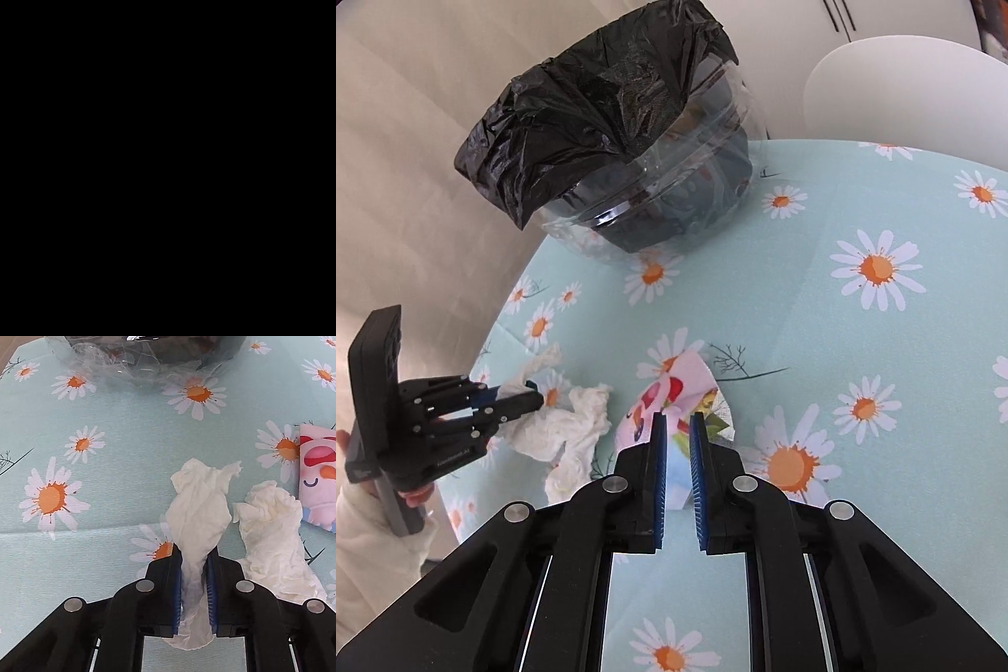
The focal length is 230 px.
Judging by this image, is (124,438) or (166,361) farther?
(124,438)

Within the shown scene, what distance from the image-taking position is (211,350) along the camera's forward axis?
15.4cm

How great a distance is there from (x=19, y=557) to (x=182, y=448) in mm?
160

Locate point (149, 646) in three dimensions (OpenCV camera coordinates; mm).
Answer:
(-14, 95, 134)

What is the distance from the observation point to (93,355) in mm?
145

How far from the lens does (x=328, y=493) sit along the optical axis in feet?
0.455

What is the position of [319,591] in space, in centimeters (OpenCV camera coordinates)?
(9.9, 6.2, 12.3)

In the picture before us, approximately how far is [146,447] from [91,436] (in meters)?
0.051

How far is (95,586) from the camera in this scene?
148mm

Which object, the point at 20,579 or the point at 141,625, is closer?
the point at 141,625

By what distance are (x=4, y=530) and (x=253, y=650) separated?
19.7cm

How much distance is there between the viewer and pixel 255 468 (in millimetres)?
172

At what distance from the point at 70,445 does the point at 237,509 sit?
148 mm

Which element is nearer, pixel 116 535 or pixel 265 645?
pixel 265 645

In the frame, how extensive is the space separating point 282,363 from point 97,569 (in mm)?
292

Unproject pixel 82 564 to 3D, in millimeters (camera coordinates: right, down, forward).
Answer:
(-61, 44, 153)

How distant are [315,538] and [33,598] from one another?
0.220 meters

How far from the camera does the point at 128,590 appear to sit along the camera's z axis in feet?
0.258

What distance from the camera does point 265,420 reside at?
0.188m

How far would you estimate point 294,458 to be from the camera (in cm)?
17.5

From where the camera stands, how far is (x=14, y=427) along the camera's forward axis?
19.7 centimetres

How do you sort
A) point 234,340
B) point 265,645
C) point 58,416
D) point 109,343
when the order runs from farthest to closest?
point 58,416
point 234,340
point 109,343
point 265,645

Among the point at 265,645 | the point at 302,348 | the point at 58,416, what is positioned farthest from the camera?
the point at 302,348
